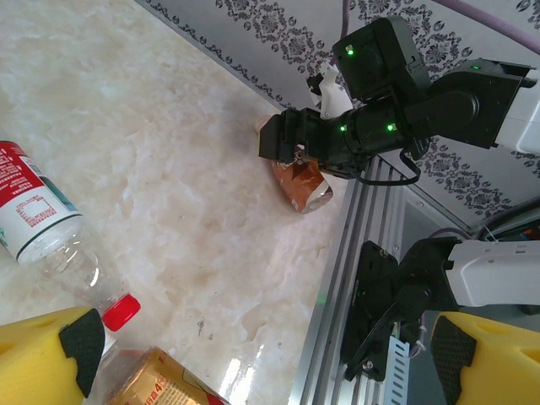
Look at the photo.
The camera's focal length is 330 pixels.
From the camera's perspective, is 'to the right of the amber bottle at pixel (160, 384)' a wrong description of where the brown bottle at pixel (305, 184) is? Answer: no
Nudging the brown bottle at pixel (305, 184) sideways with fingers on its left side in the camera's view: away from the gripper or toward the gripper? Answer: away from the gripper
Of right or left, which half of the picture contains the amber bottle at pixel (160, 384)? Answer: left
